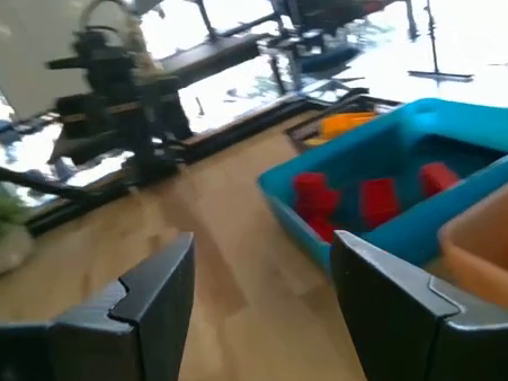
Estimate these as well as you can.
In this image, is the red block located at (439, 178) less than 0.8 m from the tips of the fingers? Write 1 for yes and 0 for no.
1
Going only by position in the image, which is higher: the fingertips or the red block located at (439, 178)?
the red block located at (439, 178)
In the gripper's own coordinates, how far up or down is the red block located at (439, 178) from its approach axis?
0.070 m down
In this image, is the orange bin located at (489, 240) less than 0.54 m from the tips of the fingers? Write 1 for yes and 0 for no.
1
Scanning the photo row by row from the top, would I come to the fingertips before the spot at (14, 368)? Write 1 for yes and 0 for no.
1
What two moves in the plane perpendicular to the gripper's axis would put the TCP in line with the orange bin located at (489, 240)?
0.187 m to the right / 0.082 m down
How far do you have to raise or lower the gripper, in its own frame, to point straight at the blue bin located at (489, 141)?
0.043 m down
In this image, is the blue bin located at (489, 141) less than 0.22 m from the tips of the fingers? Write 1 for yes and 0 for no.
0
